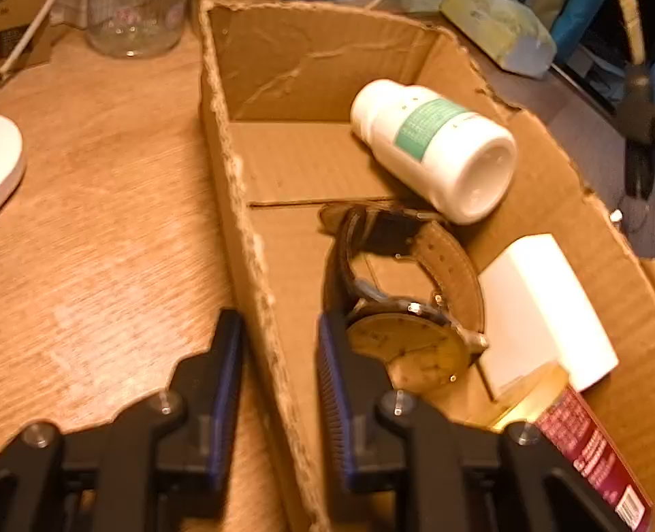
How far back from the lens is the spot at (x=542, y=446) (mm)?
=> 70 mm
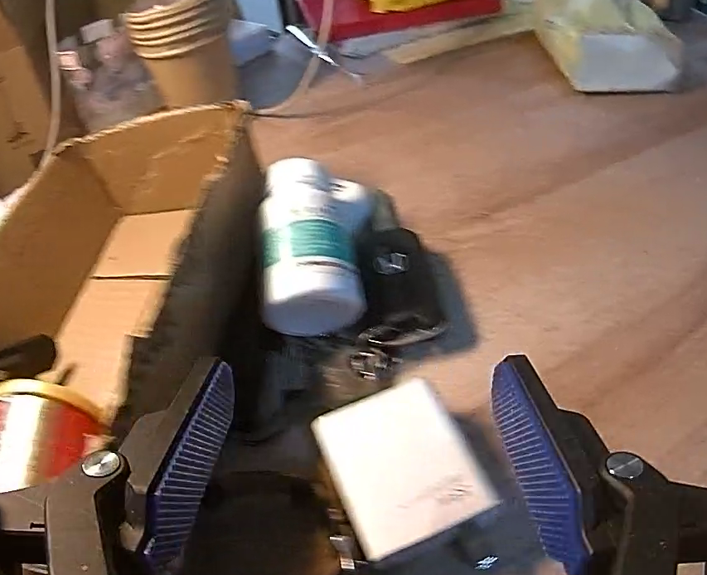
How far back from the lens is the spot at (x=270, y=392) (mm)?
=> 221 mm
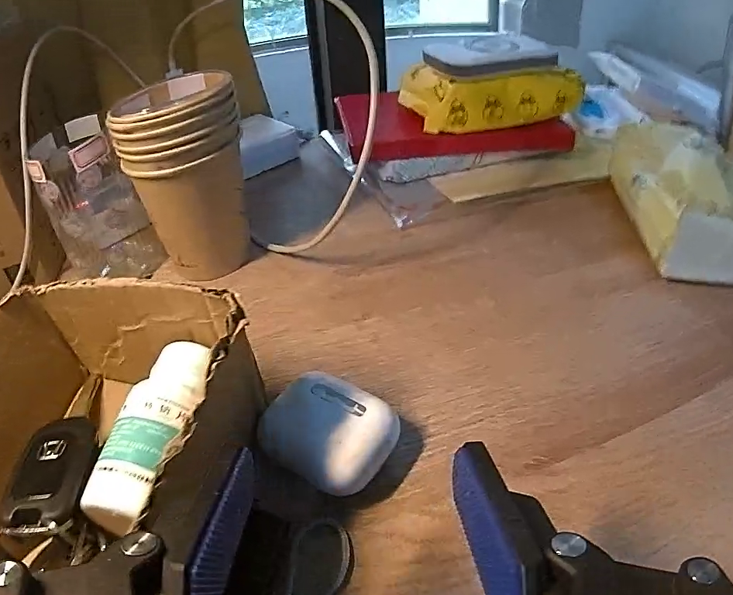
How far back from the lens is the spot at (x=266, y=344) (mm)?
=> 242 mm
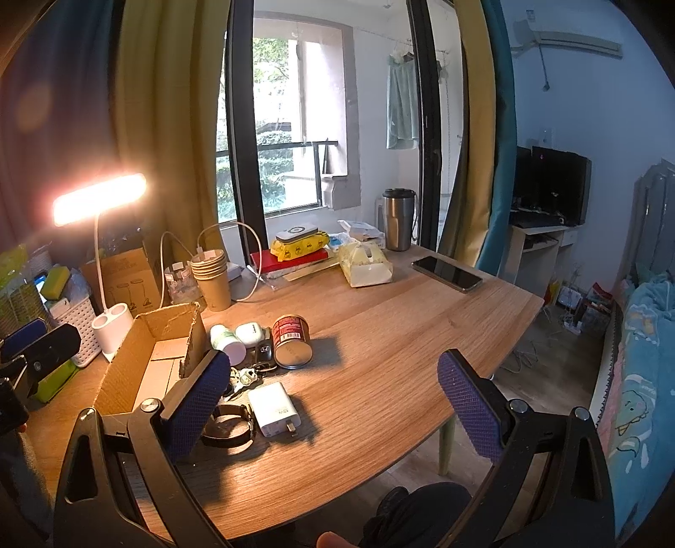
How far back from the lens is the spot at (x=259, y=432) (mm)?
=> 260 mm
